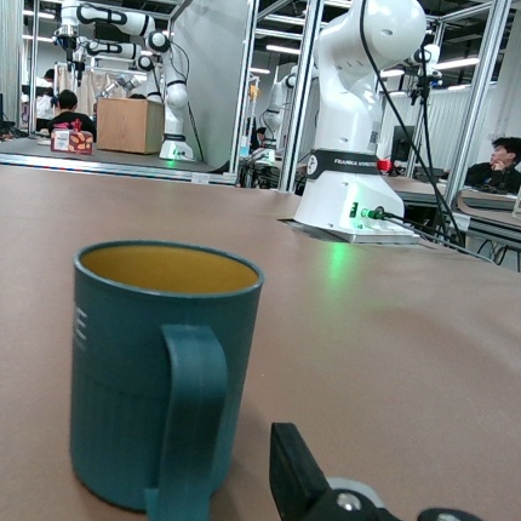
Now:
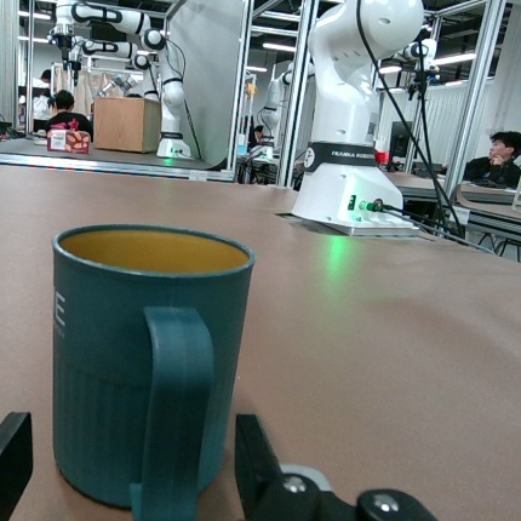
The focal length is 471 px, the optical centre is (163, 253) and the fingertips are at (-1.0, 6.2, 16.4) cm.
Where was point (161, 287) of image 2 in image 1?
[178, 307]
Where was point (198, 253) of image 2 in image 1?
[210, 271]
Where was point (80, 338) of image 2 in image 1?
[100, 352]
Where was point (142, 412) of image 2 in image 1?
[158, 421]
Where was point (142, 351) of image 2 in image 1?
[159, 366]
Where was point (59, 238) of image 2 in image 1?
[79, 255]
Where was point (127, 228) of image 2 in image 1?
[142, 244]
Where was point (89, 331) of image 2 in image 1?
[108, 345]
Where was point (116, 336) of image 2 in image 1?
[135, 351]
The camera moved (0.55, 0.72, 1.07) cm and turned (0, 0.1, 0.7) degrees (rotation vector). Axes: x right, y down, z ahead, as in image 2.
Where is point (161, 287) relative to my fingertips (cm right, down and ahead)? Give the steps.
Same point in image 1: (178, 307)
Lens distortion: small
With the camera's turn undone = (178, 307) rotated by (0, -0.1, -0.7) degrees = (178, 307)
Disparity in y = 307 - 287 = 20 px
Pixels from centre = 307 - 253 = 54 px
Depth = (focal length · move down - pixels from centre · move ahead) / disparity = (471 · 0.72 - 54 · 1.07) / 20 = (339.12 - 57.78) / 20 = 281.34 / 20 = 14.1 cm
Right of the camera = (x - centre x) · depth / focal length = (161 - 163) · 14.1 / 471 = -0.1 cm
Down from the camera = (y - centre y) · depth / focal length = (287 - 253) · 14.1 / 471 = 1.0 cm
Offset = (right, down, depth) - fingertips = (-0.1, 1.0, 14.1) - (-1.0, 6.2, 16.4) = (0.9, -5.2, -2.3) cm
Between the fingers? no
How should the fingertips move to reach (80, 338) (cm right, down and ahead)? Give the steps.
Same point in image 1: (100, 352)
Lens distortion: small
With the camera's turn undone = (100, 352) rotated by (0, -0.1, -0.7) degrees = (100, 353)
Disparity in x = 100 - 80 = 20 px
Pixels from centre = 100 - 163 = -63 px
Depth = (focal length · move right - pixels from centre · move ahead) / disparity = (471 · 0.55 - (-63) · 1.07) / 20 = (259.05 - (-67.41)) / 20 = 326.46 / 20 = 16.3 cm
Right of the camera = (x - centre x) · depth / focal length = (80 - 163) · 16.3 / 471 = -2.9 cm
Down from the camera = (y - centre y) · depth / focal length = (338 - 253) · 16.3 / 471 = 2.9 cm
Offset = (right, down, depth) - fingertips = (-2.9, 2.9, 16.3) - (-1.0, 6.2, 16.4) = (-1.9, -3.3, -0.1) cm
Between the fingers? no
